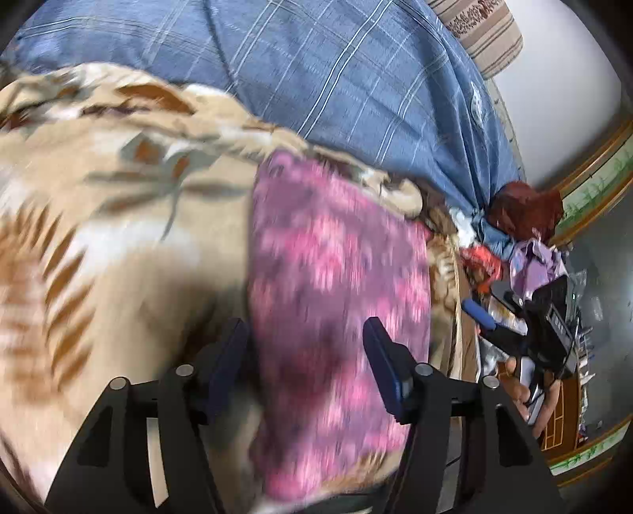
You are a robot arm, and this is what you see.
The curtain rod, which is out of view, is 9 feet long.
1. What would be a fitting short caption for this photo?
A black gripper reaches toward a folded cloth on a patterned blanket.
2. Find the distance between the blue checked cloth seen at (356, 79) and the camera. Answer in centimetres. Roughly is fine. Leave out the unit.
32
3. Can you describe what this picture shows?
A fisheye view shows black gripper fingers around a folded pink and purple cloth on a leaf-patterned blanket, with blue checked fabric behind it and a hand holding another black device at the right.
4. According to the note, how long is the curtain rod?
9 feet
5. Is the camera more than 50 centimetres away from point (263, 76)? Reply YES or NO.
NO
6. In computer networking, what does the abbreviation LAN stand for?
Local area network
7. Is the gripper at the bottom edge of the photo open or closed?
The gripper is open, with its fingers spread apart.
